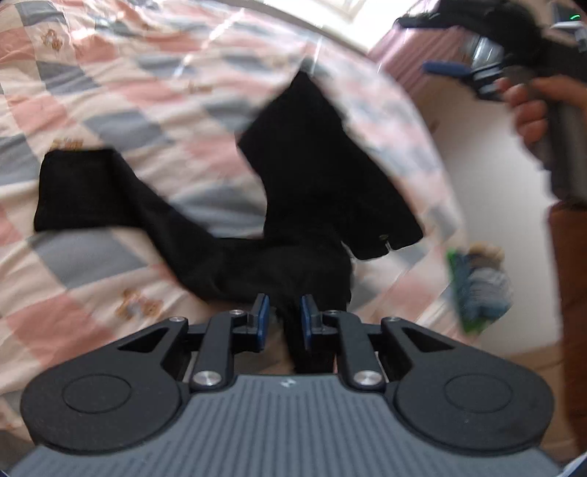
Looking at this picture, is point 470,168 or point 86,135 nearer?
point 86,135

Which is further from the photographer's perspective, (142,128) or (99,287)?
(142,128)

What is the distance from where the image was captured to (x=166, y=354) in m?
0.069

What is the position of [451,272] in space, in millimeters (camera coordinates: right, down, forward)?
(369, 80, 564)

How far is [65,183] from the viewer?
9.11 inches

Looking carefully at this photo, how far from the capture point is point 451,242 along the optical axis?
623 millimetres

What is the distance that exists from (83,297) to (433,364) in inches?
11.61

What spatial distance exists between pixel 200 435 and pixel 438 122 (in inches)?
79.25

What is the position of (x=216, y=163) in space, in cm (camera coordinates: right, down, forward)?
(-11.2, -10.6, 36.8)

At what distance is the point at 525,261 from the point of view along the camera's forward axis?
113.3 centimetres

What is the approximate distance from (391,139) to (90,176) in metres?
0.647

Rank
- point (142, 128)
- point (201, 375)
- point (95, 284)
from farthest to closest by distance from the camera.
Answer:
point (142, 128)
point (95, 284)
point (201, 375)

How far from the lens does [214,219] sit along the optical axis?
325mm

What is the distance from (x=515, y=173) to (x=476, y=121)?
0.422m

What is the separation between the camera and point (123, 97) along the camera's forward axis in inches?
12.53

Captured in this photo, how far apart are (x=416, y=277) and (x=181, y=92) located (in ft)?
1.782

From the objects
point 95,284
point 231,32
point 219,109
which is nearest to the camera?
point 95,284

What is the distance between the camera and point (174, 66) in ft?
1.296

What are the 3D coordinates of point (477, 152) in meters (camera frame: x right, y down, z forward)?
(1.146, -0.539, 1.362)

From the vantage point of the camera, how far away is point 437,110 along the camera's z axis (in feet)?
5.097

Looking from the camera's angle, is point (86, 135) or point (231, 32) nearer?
point (86, 135)

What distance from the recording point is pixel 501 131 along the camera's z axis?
1.201 meters

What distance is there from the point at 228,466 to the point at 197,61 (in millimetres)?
586
